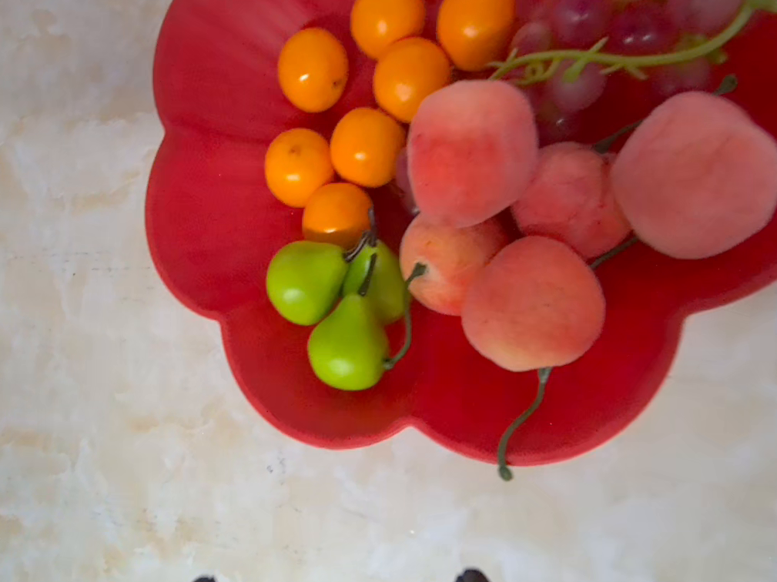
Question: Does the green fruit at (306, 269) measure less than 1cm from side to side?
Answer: no

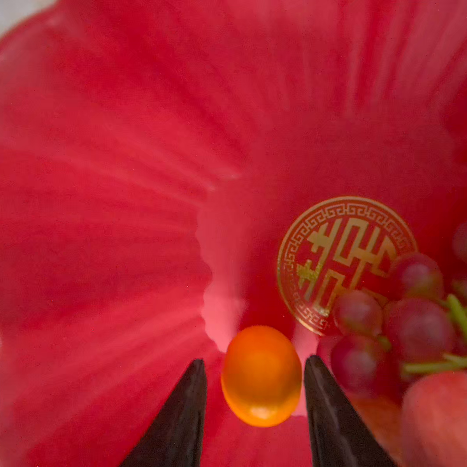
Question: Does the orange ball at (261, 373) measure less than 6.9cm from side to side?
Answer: yes

